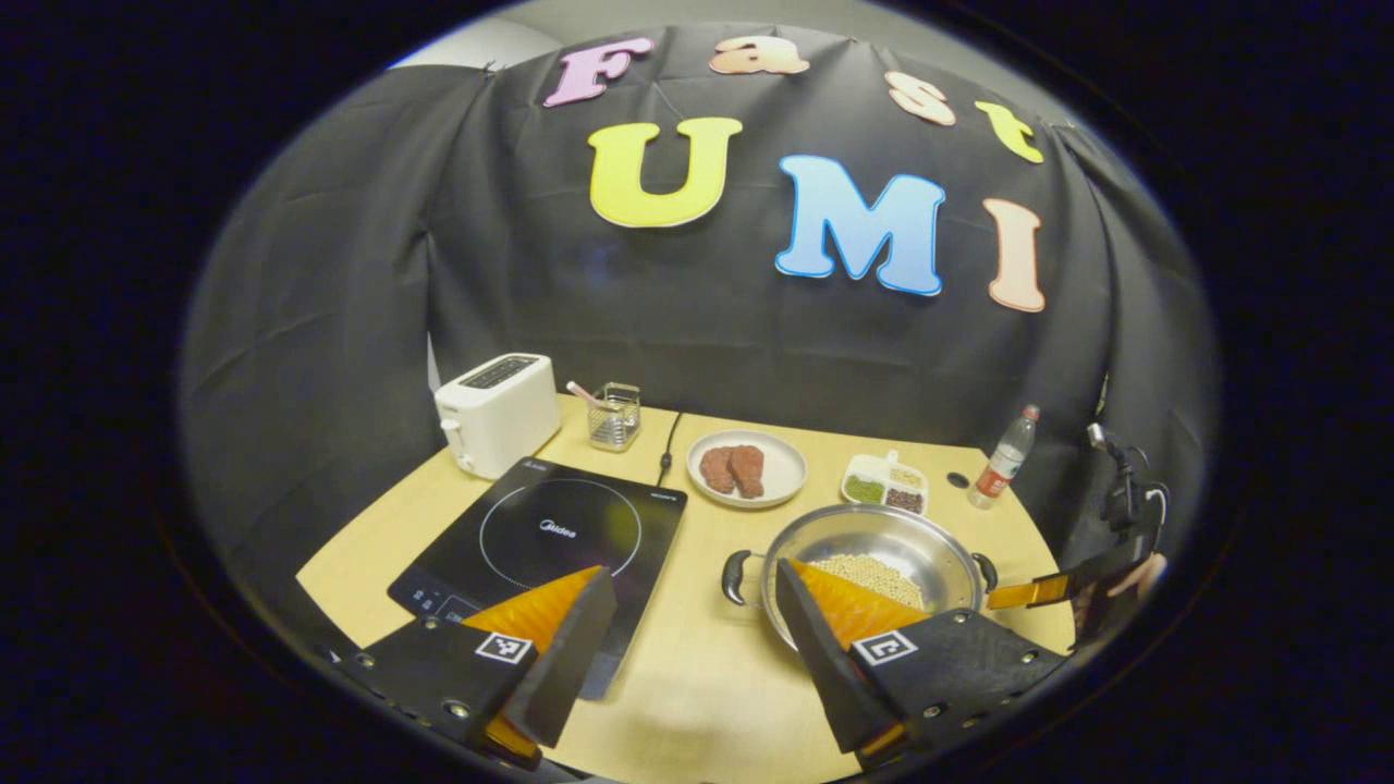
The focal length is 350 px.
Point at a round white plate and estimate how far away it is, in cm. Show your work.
Position in the image: (786, 466)
Edge pixels: (687, 469), (806, 469)
Size in pixels = 806 − 687 = 119 px
Physical size ≈ 21.6 cm
Depth = focal length × physical size / size in pixels = 350 × 21.6 / 119 = 63.5 cm
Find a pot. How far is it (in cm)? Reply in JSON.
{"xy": [850, 529], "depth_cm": 42.4}
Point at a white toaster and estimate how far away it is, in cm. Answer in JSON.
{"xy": [496, 404], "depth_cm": 48.3}
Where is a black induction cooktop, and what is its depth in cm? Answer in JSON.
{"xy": [559, 521], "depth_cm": 40.6}
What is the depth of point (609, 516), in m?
0.425
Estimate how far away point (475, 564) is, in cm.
30.8
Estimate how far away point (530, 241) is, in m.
0.685
